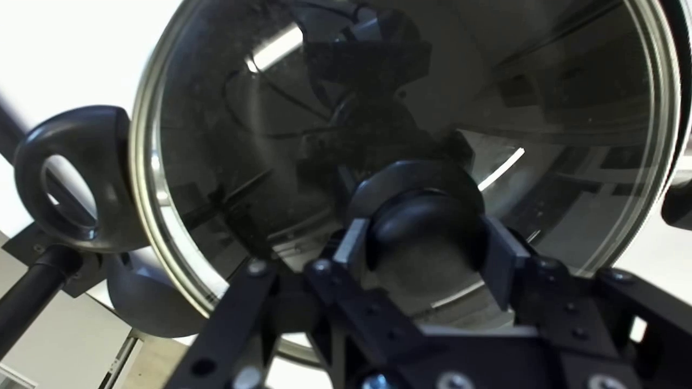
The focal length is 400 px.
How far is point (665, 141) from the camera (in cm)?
18.7
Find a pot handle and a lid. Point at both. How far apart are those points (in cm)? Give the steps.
Pot handle: pixel (82, 135), depth ≈ 19.1 cm
Lid: pixel (544, 99), depth ≈ 19.8 cm
Difference across the image ≈ 22.6 cm
Depth difference = 19.8 - 19.1 = 0.7 cm
Straight-line distance = sqrt(difference across the image^2 + depth difference^2) = sqrt(22.6^2 + 0.7^2) = 22.6 cm
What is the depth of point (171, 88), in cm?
17.6
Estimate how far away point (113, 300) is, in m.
0.344
